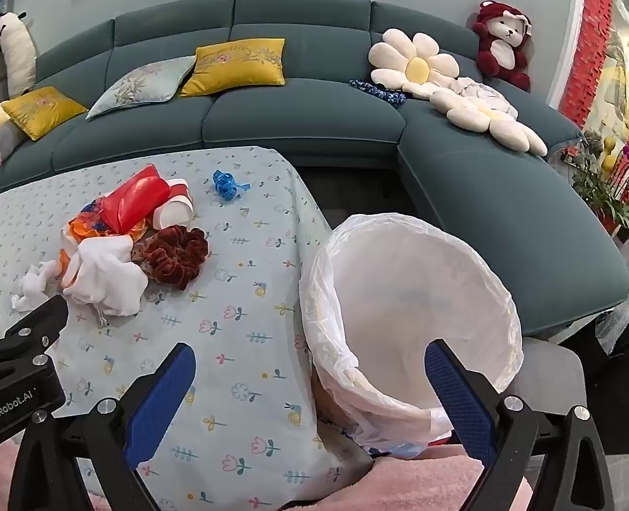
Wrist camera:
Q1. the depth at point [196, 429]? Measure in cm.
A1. 19.5 centimetres

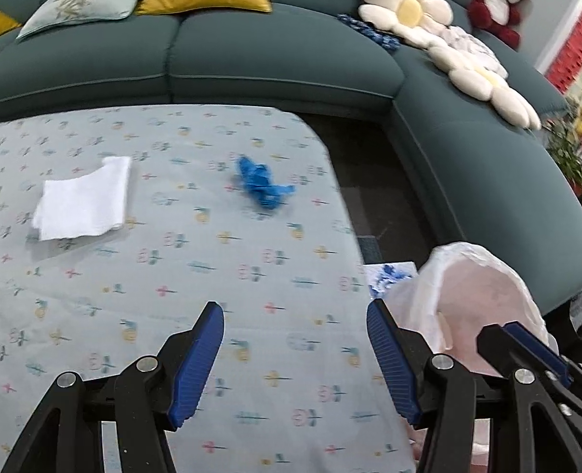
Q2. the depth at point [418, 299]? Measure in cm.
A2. 25.9 centimetres

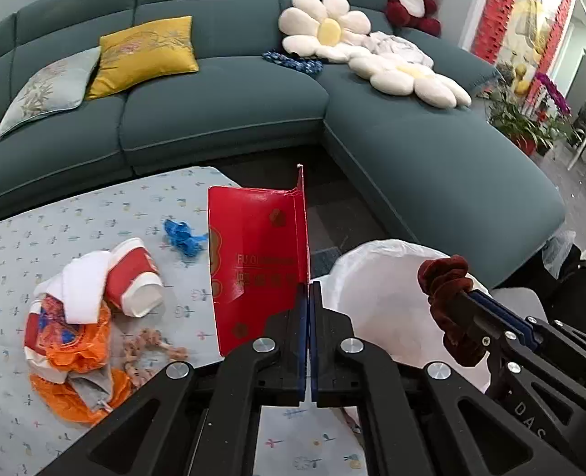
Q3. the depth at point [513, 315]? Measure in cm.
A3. 11.9 centimetres

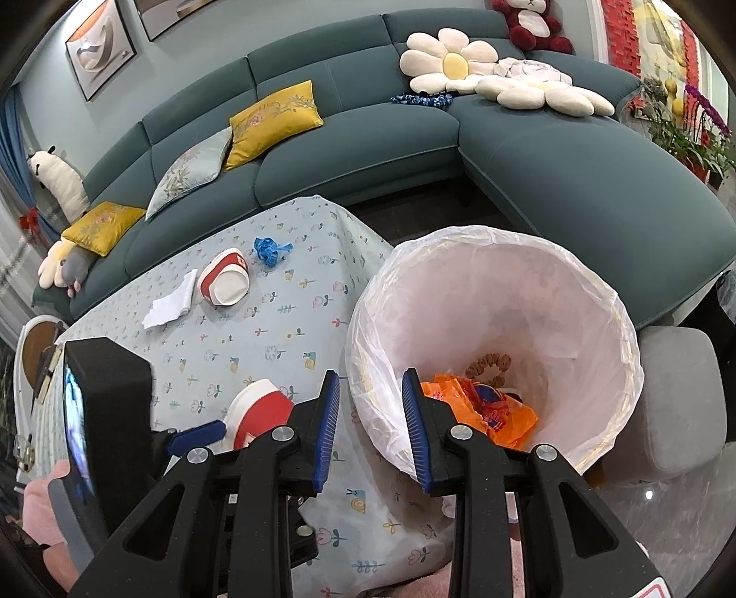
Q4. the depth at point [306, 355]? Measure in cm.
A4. 27.4 centimetres

